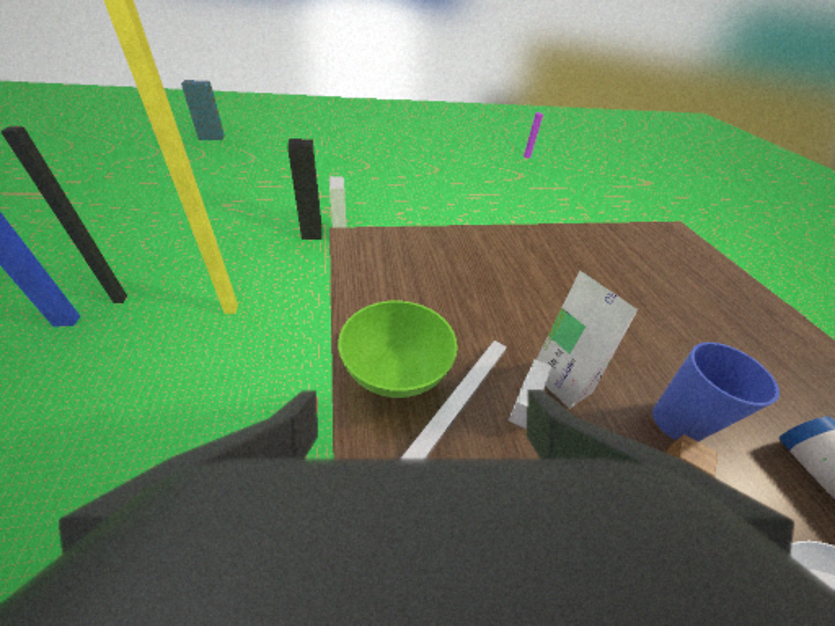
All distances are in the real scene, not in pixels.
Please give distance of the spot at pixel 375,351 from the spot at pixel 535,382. 19.9 cm
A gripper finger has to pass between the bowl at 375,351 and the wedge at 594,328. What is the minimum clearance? 10.6 cm
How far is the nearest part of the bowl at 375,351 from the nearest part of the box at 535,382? 8.0 cm
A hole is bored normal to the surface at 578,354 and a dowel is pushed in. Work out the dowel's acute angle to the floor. 0 degrees
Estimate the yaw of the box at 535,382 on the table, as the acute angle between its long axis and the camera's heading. 24 degrees
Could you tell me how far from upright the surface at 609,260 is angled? 90 degrees
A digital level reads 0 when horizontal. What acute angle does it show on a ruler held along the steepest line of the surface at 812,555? 42 degrees
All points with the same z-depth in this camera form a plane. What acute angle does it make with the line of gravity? 44 degrees
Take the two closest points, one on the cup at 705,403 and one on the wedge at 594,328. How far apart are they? 7.0 cm
